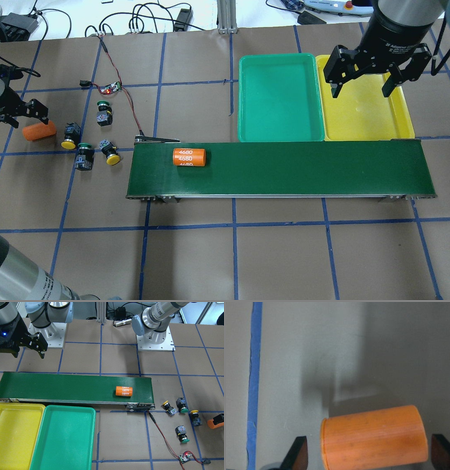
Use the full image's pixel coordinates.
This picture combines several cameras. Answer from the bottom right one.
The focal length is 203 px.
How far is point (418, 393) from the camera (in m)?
0.190
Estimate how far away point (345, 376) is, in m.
0.191
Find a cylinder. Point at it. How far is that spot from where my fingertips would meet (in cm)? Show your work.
Where the fingertips would meet: pixel (367, 440), depth ~ 16.0 cm
Cylinder: pixel (374, 437), depth ~ 15.8 cm
Ahead = object depth - fingertip depth = 15.8 - 16.0 = -0.2 cm
Right of the fingertips ~ 0.5 cm
Down from the fingertips ~ -0.3 cm
Distance = sqrt(ahead**2 + right**2 + down**2) = sqrt((-0.2)**2 + 0.5**2 + (-0.3)**2) = 0.6 cm
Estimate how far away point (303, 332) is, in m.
0.187
